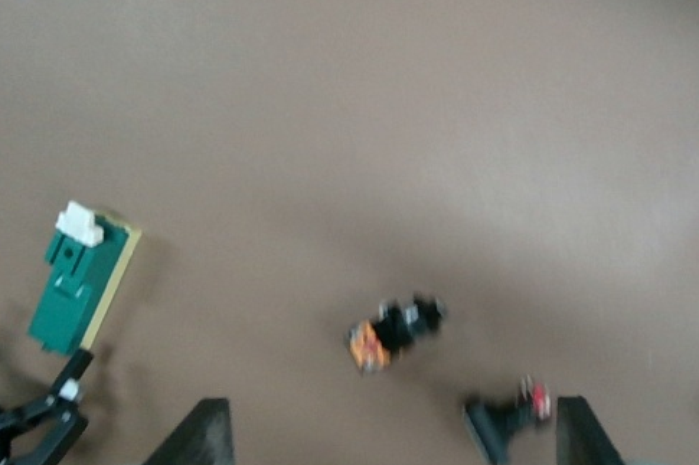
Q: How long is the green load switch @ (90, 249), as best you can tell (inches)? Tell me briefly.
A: Along its longest axis, the green load switch @ (90, 249) measures 4.8 inches.
